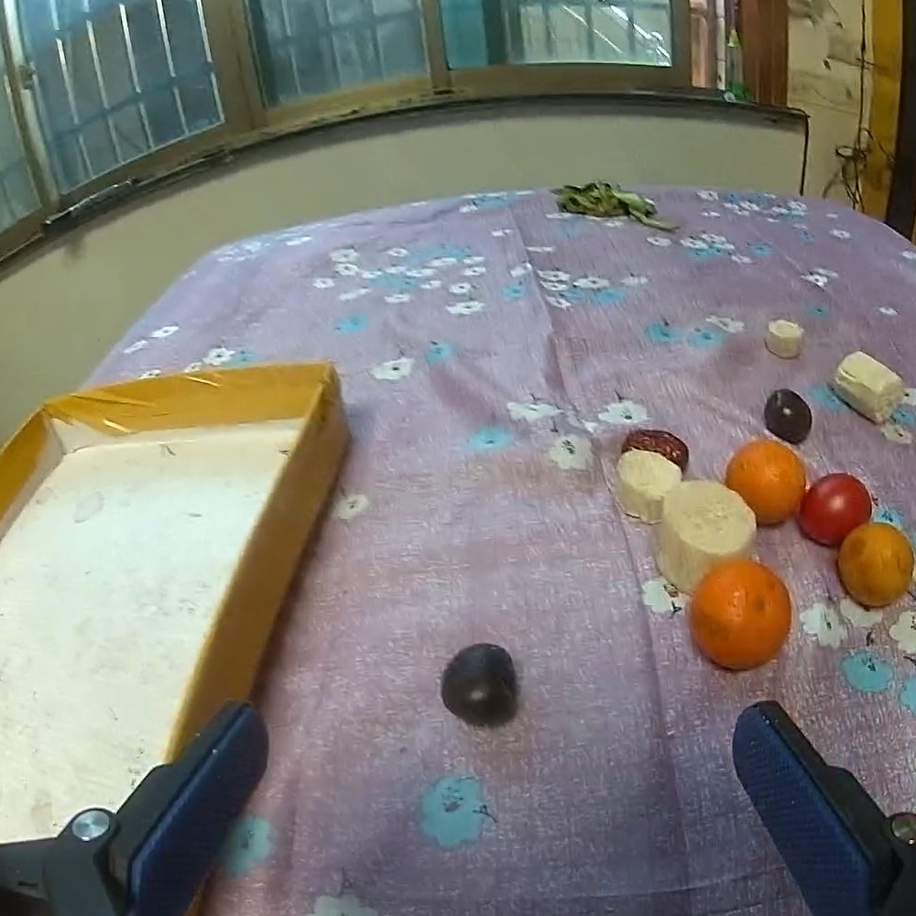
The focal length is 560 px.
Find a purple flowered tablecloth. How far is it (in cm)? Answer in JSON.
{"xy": [553, 871], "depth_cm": 13.9}
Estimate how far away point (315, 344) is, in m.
0.364
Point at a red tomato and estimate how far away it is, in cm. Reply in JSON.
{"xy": [834, 507], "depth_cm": 19.4}
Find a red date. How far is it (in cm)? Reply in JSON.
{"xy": [657, 444], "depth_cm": 23.6}
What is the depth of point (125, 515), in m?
0.254
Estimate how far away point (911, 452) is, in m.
0.242
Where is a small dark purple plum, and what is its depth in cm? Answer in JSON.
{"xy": [479, 684], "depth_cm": 16.5}
